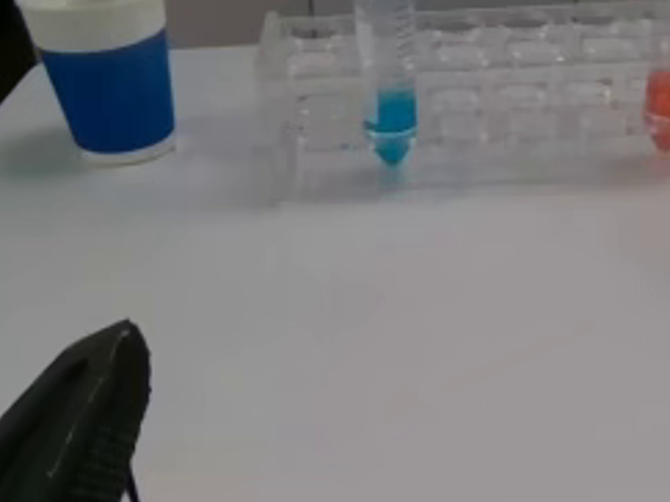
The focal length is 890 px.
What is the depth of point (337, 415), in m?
0.34
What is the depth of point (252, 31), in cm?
131.5
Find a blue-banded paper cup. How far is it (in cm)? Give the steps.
Location: (92, 6)
Edges: (47, 69), (165, 61)
Size in the image = sqrt((165 - 47)^2 + (69 - 61)^2) = 118 px
True size: about 6.2 cm
Distance from the camera = focal length * true size / size in the image = 890 * 6.2 / 118 = 46.8 cm
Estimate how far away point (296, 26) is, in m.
0.48
